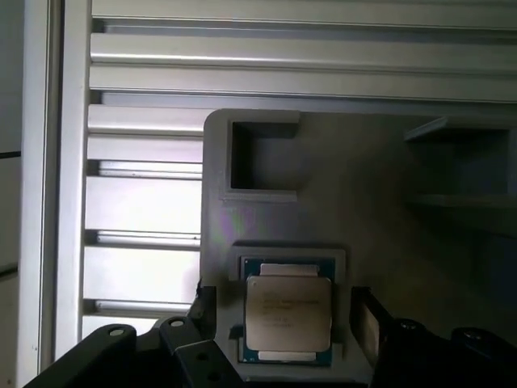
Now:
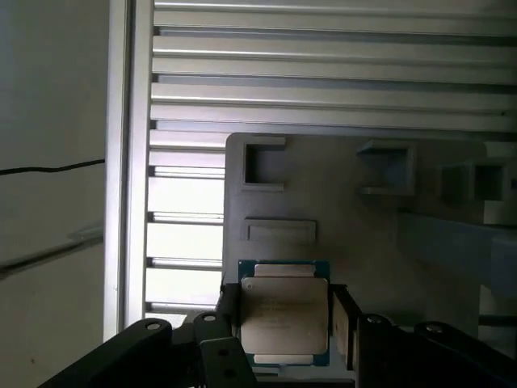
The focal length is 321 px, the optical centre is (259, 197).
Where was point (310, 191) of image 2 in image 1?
[336, 200]
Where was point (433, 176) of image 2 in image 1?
out of view
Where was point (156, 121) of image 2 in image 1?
[99, 92]
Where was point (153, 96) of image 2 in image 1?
[93, 54]
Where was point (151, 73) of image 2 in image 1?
[91, 19]
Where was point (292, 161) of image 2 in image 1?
[308, 153]
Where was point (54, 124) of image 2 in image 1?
hidden
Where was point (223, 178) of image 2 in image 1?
[200, 179]
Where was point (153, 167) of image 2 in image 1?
[96, 162]
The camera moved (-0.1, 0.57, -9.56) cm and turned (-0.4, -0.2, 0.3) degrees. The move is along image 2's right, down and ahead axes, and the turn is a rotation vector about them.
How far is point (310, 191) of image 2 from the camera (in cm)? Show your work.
Match in image 1: (336, 200)
Lens distortion: small
Without the rotation = (336, 200) rotated by (0.4, 0.2, -0.3) degrees = (337, 197)
Parallax in x = 337 - 310 = 27 px
Pixels from centre = 337 - 259 = 78 px
Depth = (focal length * move right - pixels from centre * move ahead) / parallax = (321 * (-0.1) - 78 * (-9.56)) / 27 = (-32.1 - (-745.68)) / 27 = 713.58 / 27 = 26.4 cm
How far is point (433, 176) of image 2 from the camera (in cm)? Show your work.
Match in image 1: out of view, so can't triangulate
Estimated depth ≈ 26.3 cm
